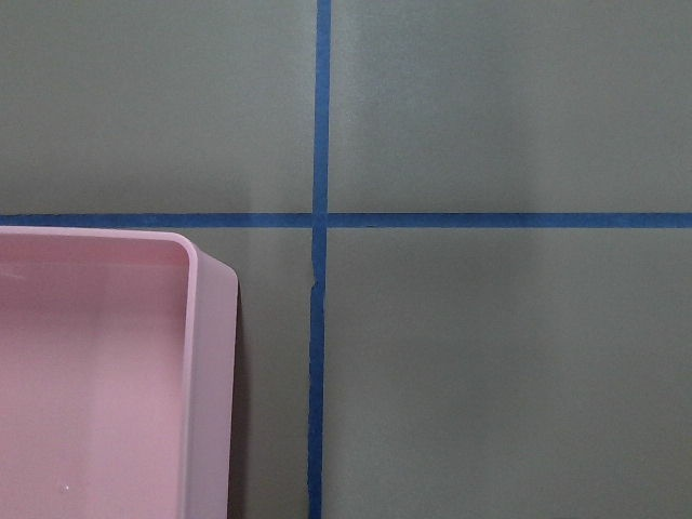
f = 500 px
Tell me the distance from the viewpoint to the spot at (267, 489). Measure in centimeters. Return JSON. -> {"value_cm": 33.9}
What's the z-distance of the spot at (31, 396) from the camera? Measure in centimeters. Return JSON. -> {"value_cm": 35.1}
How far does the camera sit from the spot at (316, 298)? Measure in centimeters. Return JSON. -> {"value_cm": 34.6}
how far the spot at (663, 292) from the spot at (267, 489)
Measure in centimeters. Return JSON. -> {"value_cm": 29.7}
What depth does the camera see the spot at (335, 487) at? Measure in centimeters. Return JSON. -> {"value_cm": 33.6}
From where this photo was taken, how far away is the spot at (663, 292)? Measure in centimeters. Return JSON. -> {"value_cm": 33.3}
